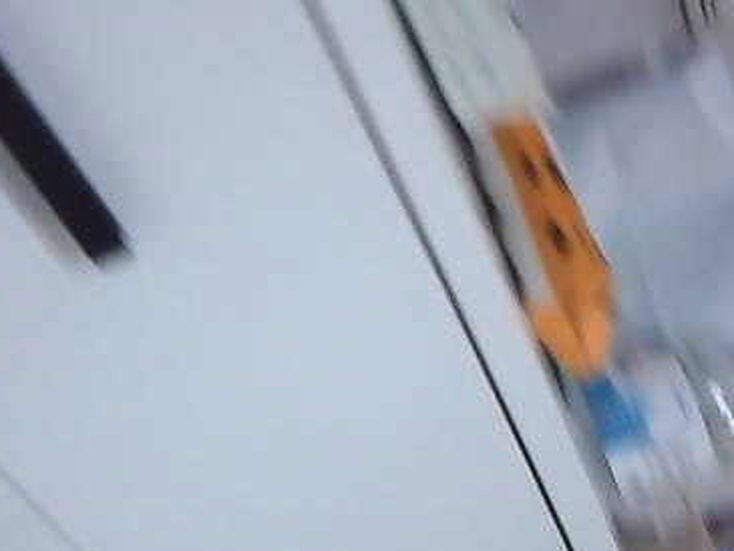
<question>The spot at pixel column 232, row 389 vs the spot at pixel column 87, row 131: how much deeper into the scene is the first in inches?</question>
<answer>2.1</answer>
<question>The spot at pixel column 290, row 346 vs the spot at pixel column 135, row 31: how much deeper into the scene is the first in inches?</question>
<answer>2.3</answer>
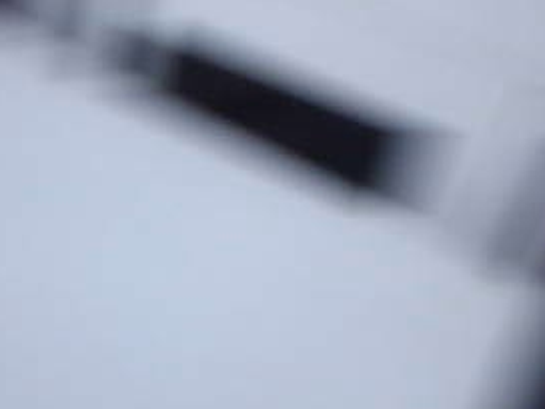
<question>The spot at pixel column 539, row 5 vs the spot at pixel column 11, row 299: how much deeper into the scene is the first in inches?</question>
<answer>4.3</answer>
<question>The spot at pixel column 141, row 55 vs the spot at pixel column 163, row 219: how much deeper into the scene is the first in inches?</question>
<answer>6.3</answer>
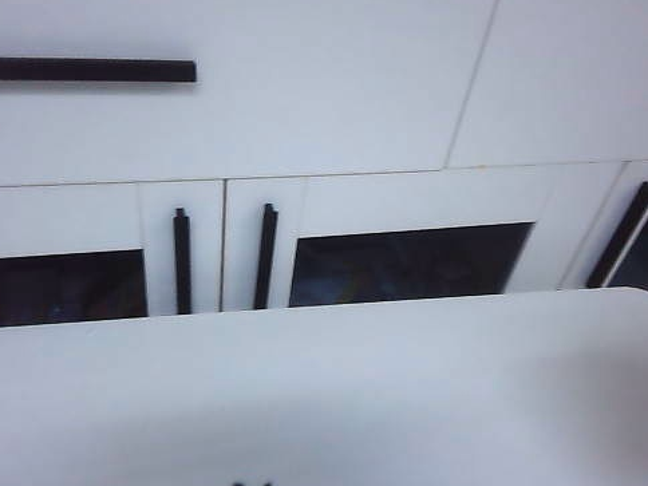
<question>The spot at pixel column 429, row 280 vs the spot at pixel column 60, row 463: how much deeper into the scene is the first in inches?</question>
<answer>9.8</answer>
<question>The spot at pixel column 609, row 303 vs the spot at pixel column 196, row 181: how much deeper into the scene is the first in inches?</question>
<answer>4.9</answer>
